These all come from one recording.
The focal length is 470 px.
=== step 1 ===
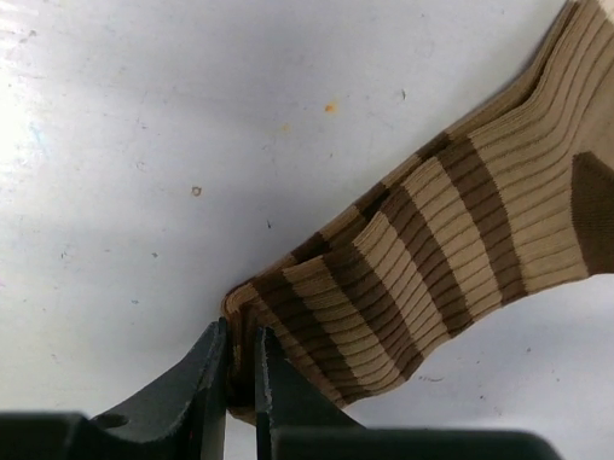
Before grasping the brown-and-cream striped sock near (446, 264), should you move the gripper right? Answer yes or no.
Yes.
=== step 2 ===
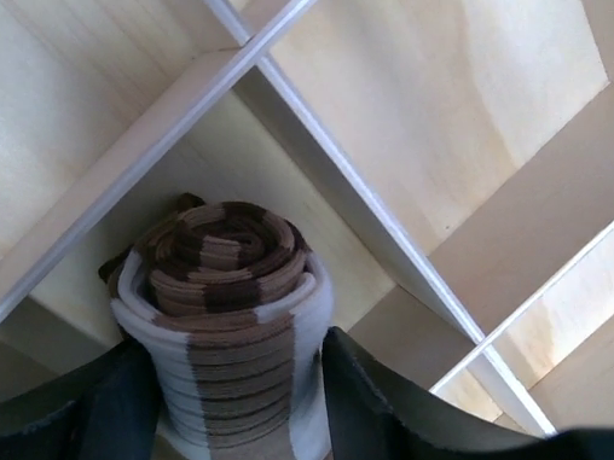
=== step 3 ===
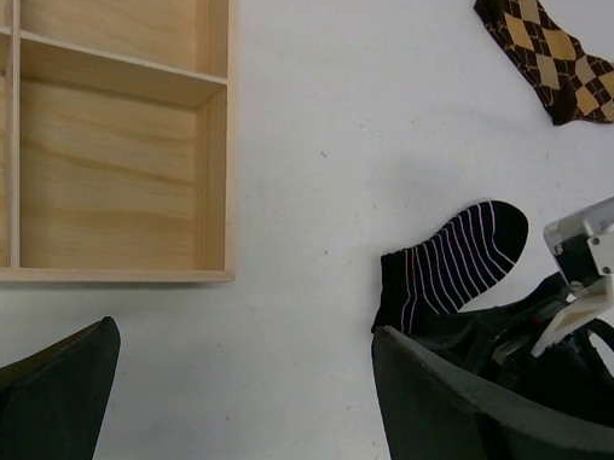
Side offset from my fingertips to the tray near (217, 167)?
2.3 cm to the left.
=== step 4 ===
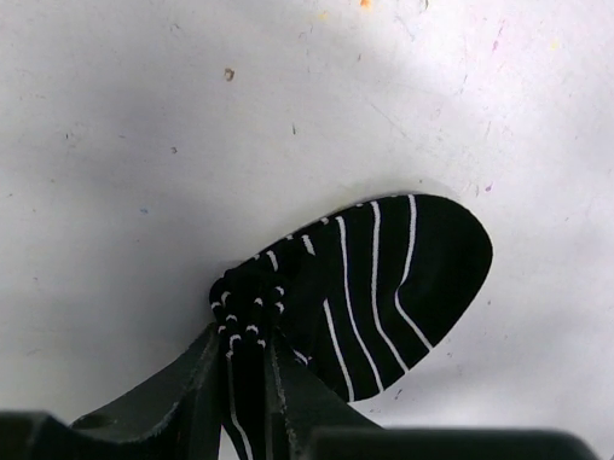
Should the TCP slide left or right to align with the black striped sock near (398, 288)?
Right.
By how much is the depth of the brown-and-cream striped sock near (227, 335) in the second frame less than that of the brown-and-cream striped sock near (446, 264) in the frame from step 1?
5.5 cm.
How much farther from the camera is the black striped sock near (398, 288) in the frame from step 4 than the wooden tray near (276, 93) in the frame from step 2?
7.5 cm.
